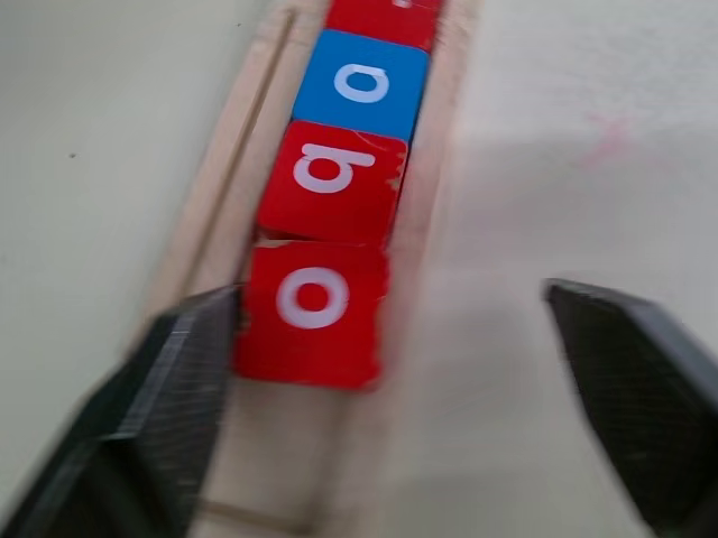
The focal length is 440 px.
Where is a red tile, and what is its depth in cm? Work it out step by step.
Location: (312, 294)
Edges: (305, 384), (318, 242)
Size in pixels = √((318 - 305)² + (384 - 242)²) = 143 px
Real size ≈ 3.3 cm
Distance from the camera = focal length · real size / size in pixels = 440 · 3.3 / 143 = 10.2 cm
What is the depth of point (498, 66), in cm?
13.2
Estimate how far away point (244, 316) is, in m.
0.10
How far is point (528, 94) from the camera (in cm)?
13.0
